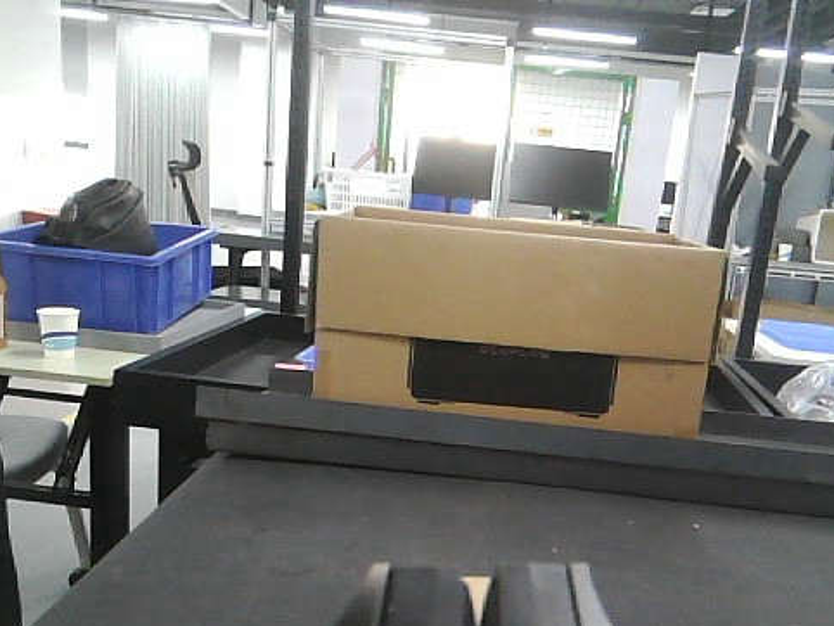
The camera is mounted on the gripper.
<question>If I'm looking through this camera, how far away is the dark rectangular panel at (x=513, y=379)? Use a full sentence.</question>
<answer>Measured from the camera, the dark rectangular panel at (x=513, y=379) is 101.9 cm away.</answer>
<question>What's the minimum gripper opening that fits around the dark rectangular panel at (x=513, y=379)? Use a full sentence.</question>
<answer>A grasp on the dark rectangular panel at (x=513, y=379) requires a jaw opening of about 7.4 cm.</answer>
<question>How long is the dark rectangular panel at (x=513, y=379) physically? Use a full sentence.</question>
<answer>The length of the dark rectangular panel at (x=513, y=379) is about 24.5 cm.</answer>
